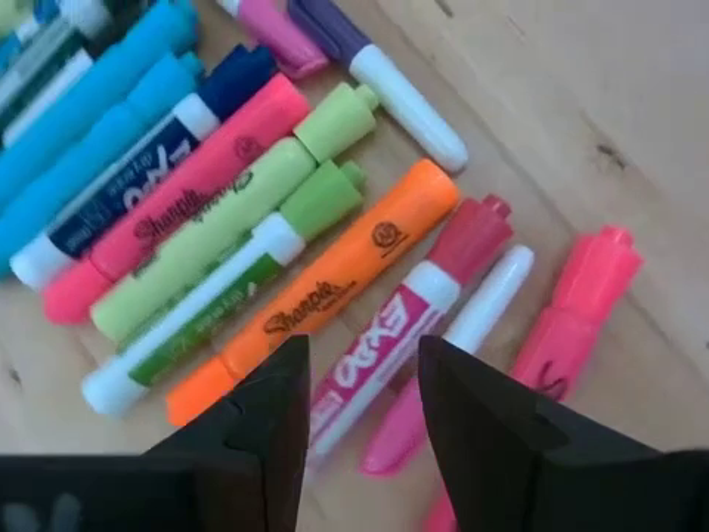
closest to lens, the point at x=217, y=45 or the pink marker @ x=582, y=296 = pink marker @ x=582, y=296
range to the point at x=678, y=222 (meters) = 0.157
point-to-point distance the pink marker @ x=582, y=296–the red-and-white Expo marker @ x=377, y=348 (meters) = 0.062
the red-and-white Expo marker @ x=377, y=348 observed depth (meters) = 0.148
distance from camera to the point at x=195, y=401 (meters) = 0.156
camera-to-point at x=488, y=93 distance (meters) = 0.166
